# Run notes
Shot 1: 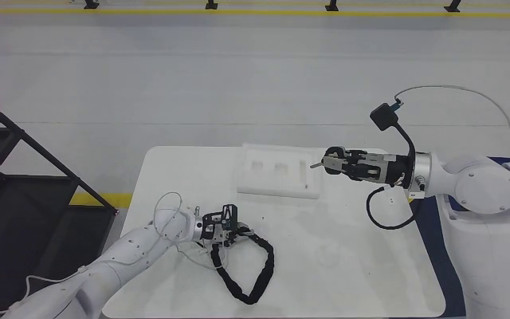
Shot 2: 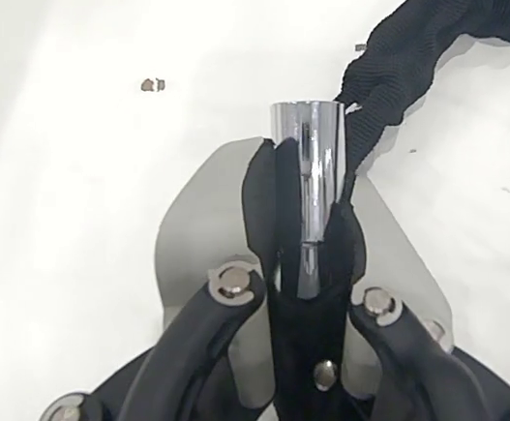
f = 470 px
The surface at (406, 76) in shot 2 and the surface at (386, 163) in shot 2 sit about 2.8 cm from each other.
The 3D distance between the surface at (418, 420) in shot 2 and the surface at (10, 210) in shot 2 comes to 15.1 cm.
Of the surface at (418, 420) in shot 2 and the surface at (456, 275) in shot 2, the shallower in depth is the surface at (418, 420) in shot 2.
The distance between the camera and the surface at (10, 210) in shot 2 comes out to 16.9 cm.
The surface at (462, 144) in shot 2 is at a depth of 14.3 cm.
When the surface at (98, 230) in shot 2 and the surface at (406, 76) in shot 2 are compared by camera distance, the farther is the surface at (98, 230) in shot 2.
